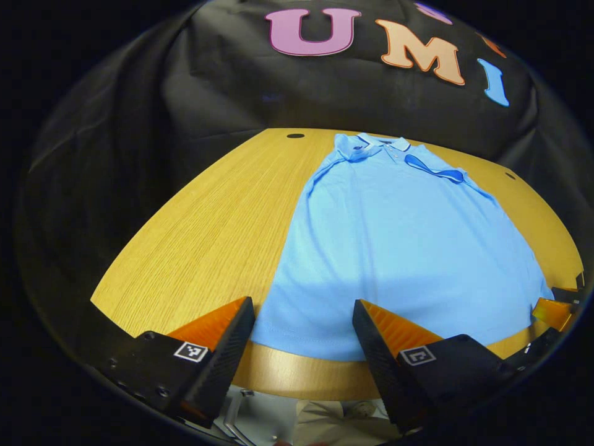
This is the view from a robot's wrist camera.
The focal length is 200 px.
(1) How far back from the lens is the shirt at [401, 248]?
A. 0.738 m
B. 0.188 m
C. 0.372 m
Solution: B
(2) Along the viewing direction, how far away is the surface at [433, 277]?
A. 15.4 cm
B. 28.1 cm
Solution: A
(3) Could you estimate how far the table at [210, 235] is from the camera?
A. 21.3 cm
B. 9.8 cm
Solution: A
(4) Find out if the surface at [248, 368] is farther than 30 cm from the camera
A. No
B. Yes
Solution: A
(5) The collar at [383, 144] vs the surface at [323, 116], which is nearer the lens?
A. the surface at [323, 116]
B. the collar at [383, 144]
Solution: B
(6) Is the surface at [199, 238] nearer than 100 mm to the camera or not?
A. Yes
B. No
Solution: B
